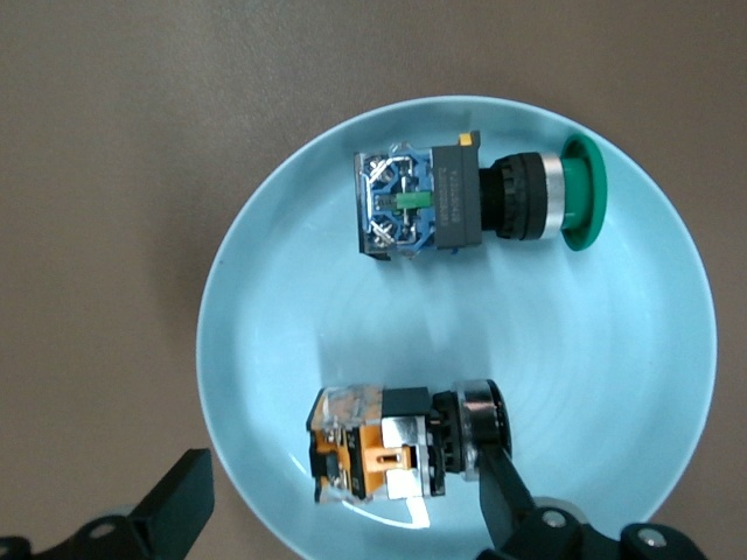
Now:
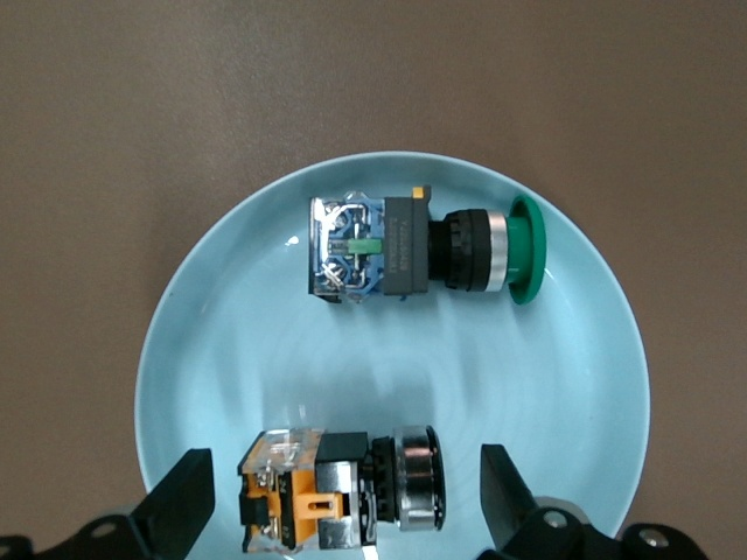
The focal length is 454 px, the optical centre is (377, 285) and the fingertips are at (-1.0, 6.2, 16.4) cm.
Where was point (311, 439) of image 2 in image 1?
[371, 395]
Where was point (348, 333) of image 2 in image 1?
[399, 289]
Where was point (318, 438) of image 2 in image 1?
[378, 393]
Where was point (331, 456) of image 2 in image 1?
[396, 411]
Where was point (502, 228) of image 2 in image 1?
[558, 171]
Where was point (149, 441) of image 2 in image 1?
[214, 402]
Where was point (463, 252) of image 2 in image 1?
[518, 200]
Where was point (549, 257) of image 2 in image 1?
[608, 199]
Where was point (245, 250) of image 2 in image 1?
[289, 212]
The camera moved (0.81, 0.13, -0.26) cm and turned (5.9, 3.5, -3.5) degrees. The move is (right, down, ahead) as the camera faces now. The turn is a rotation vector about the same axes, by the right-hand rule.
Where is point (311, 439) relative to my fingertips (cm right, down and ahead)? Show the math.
Same point in image 1: (371, 395)
Lens distortion: small
Without the rotation = (371, 395) rotated by (-5.9, -3.5, 3.5) degrees = (334, 445)
Shift in x = 334 - 311 = 23 px
Pixels from centre = 334 - 377 = -43 px
Depth = (focal length * move right - pixels from centre * move ahead) / shift = (454 * 0.81 - (-43) * (-0.26)) / 23 = (367.74 - 11.18) / 23 = 356.56 / 23 = 15.5 cm
Right of the camera = (x - centre x) * depth / focal length = (311 - 377) * 15.5 / 454 = -2.3 cm
Down from the camera = (y - centre y) * depth / focal length = (439 - 285) * 15.5 / 454 = 5.3 cm
Offset = (right, down, depth) - fingertips = (-2.3, 5.3, 15.5) - (-1.0, 6.2, 16.4) = (-1.3, -0.9, -0.9) cm
If I closed now, would that point be between the fingertips? maybe
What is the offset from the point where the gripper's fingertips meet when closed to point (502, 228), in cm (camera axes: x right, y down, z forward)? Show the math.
Same point in image 1: (558, 171)
Lens distortion: small
Without the rotation = (558, 171) rotated by (-5.9, -3.5, 3.5) degrees = (528, 231)
Shift in x = 528 - 502 = 26 px
Pixels from centre = 528 - 377 = 151 px
Depth = (focal length * move right - pixels from centre * move ahead) / shift = (454 * 0.81 - 151 * (-0.26)) / 26 = (367.74 - (-39.26)) / 26 = 407 / 26 = 15.7 cm
Right of the camera = (x - centre x) * depth / focal length = (502 - 377) * 15.7 / 454 = 4.3 cm
Down from the camera = (y - centre y) * depth / focal length = (228 - 285) * 15.7 / 454 = -2.0 cm
Offset = (right, down, depth) - fingertips = (4.3, -2.0, 15.7) - (-1.0, 6.2, 16.4) = (5.3, -8.2, -0.7) cm
If I closed now, would that point be between the fingertips? no
